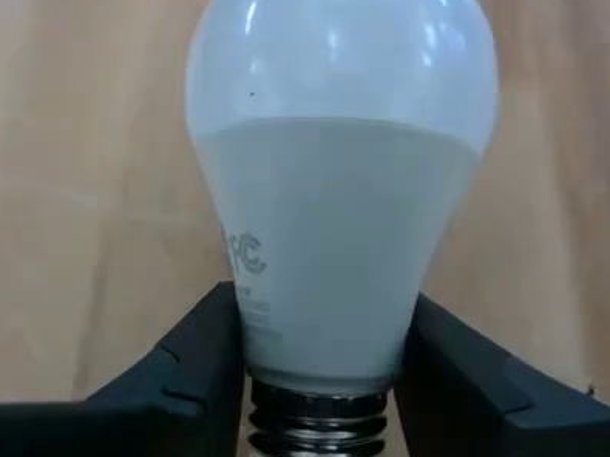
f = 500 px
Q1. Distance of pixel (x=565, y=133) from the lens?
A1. 13.8 centimetres

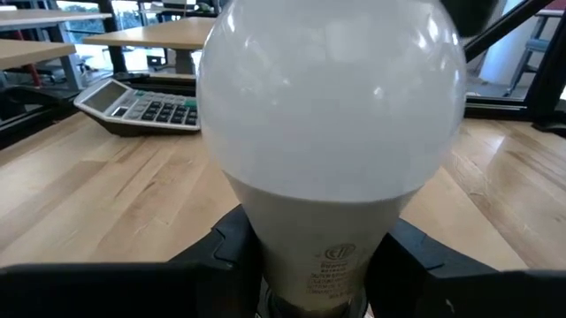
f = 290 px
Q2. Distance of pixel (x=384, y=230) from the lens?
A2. 6.6 centimetres

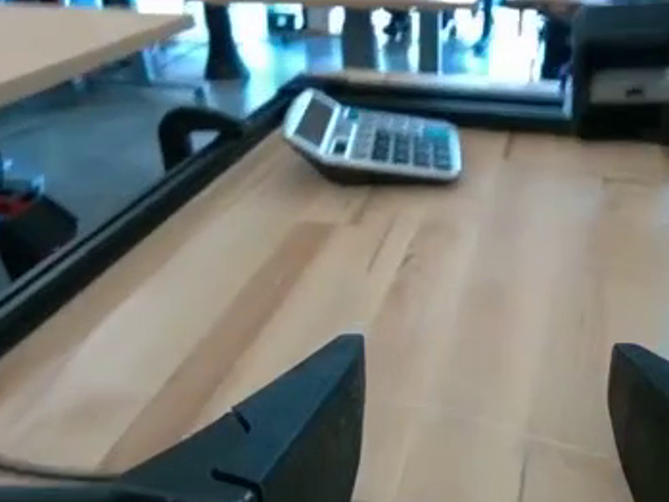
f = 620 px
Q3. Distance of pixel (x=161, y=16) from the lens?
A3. 111.1 centimetres

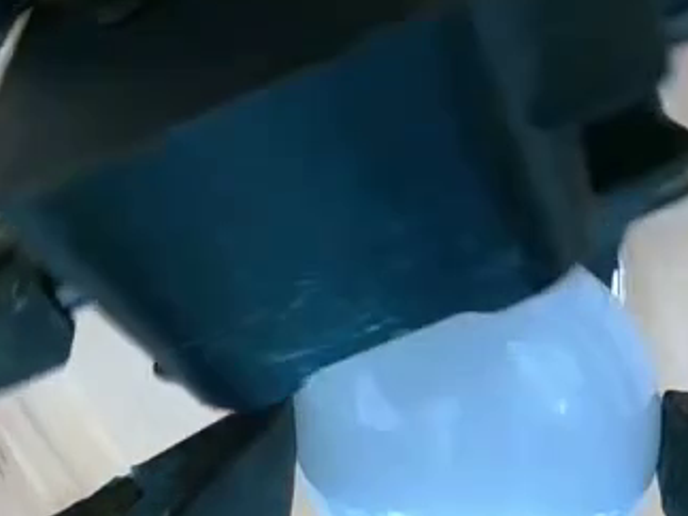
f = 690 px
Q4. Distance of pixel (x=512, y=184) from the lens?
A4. 6.0 centimetres

